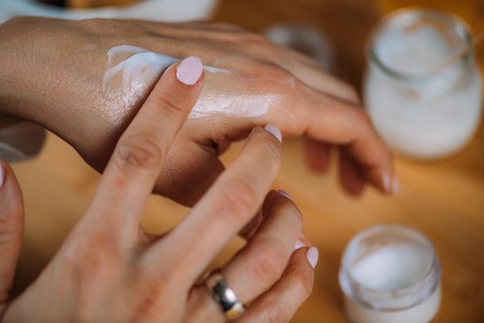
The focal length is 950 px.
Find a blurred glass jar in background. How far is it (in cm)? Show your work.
Location: (421, 83)
Edge pixels: (410, 8), (434, 157)
Span in the image = √((434 − 410)² + (157 − 8)²) = 151 px
Actual span ≈ 7.9 cm
Depth = focal length × actual span ÷ span in the image = 950 × 7.9 ÷ 151 = 49.7 cm
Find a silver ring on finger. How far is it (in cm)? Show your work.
Location: (223, 295)
Edge pixels: (210, 273), (237, 317)
Span in the image = √((237 − 210)² + (317 − 273)²) = 52 px
Actual span ≈ 1.9 cm
Depth = focal length × actual span ÷ span in the image = 950 × 1.9 ÷ 52 = 34.7 cm
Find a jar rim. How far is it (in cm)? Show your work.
Location: (407, 18)
Edge pixels: (366, 46), (470, 33)
Span in the image = √((470 − 366)² + (46 − 33)²) = 105 px
Actual span ≈ 5.6 cm
Depth = focal length × actual span ÷ span in the image = 950 × 5.6 ÷ 105 = 50.7 cm
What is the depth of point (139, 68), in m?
0.414
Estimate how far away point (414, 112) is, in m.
0.497
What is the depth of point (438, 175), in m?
0.504
